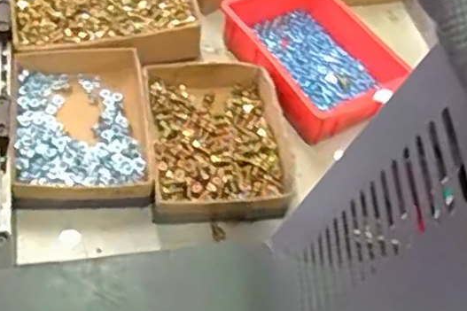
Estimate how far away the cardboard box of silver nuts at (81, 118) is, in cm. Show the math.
Opposite edges: (81, 48), (81, 206)
Actual size ≈ 16.4 cm
Size in pixels = 206 − 48 = 158 px
Focal length ≈ 650 px
Distance from the camera = focal length × actual size ÷ size in pixels = 650 × 16.4 ÷ 158 = 67.5 cm
